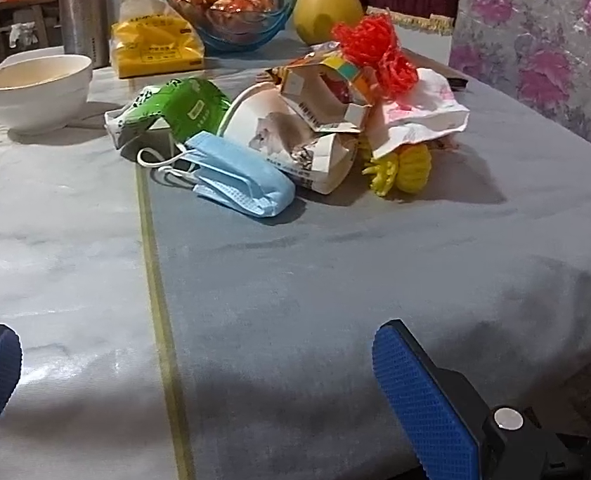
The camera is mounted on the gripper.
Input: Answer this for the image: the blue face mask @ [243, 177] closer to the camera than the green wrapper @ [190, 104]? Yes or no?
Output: yes
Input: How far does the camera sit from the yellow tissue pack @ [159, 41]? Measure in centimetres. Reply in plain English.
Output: Measured from the camera, the yellow tissue pack @ [159, 41] is 51.8 centimetres away.
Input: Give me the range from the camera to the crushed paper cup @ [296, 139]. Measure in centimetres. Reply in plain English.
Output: The z-distance from the camera to the crushed paper cup @ [296, 139] is 30.3 centimetres.
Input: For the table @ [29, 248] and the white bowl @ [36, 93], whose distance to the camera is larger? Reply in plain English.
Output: Checking the table @ [29, 248] against the white bowl @ [36, 93], the farther from the camera turns out to be the white bowl.
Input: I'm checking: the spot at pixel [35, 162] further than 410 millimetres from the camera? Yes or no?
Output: no
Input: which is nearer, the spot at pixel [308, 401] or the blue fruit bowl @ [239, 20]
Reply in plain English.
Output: Looking at the spot at pixel [308, 401] and the blue fruit bowl @ [239, 20], the camera sits closer to the spot at pixel [308, 401].
